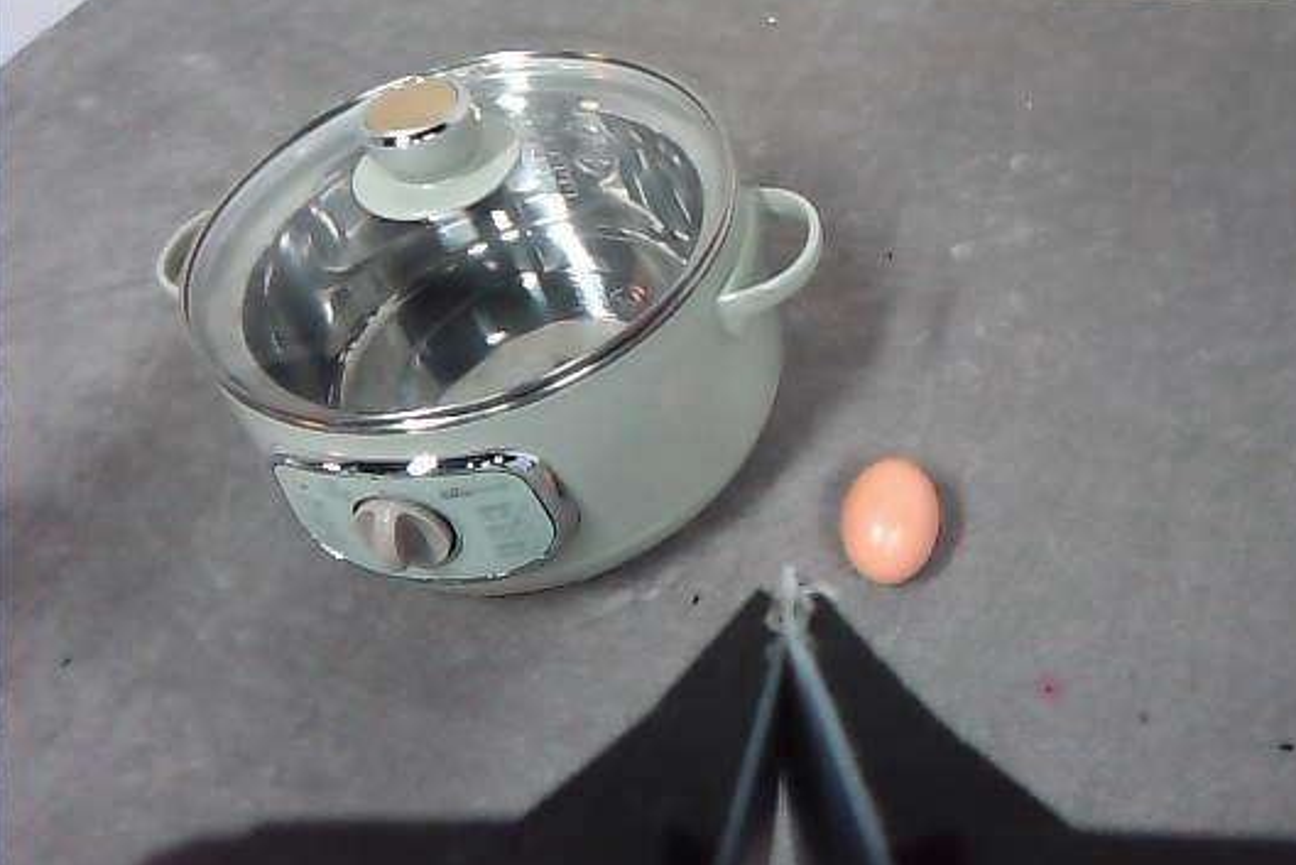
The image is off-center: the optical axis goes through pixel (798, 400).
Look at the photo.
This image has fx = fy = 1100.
Prompt: Estimate the camera-relative 3D coordinates of the knob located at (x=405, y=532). Units: centimetres. Axes: x right, y down, z forward.
Response: (-15.2, 5.1, 42.7)

Prompt: x, y, z in centimetres of the egg relative to the camera (x right, y down, z forward)?
Response: (3.9, 5.1, 46.7)

Prompt: What is the camera-relative position of the lid, in centimetres, with the axes x right, y down, z forward?
Response: (-16.0, -8.4, 54.9)

